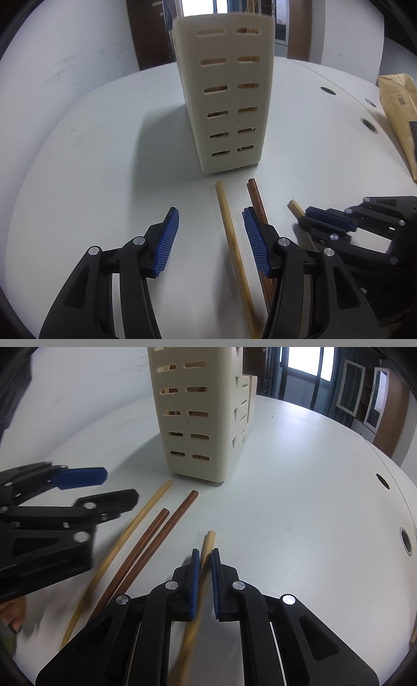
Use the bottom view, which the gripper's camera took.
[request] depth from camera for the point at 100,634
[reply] 4.5 cm
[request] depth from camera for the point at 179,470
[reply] 18.3 cm
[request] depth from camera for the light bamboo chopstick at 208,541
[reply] 13.6 cm
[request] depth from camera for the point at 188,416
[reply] 12.4 cm
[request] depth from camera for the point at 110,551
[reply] 12.9 cm
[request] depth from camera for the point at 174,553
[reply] 13.2 cm
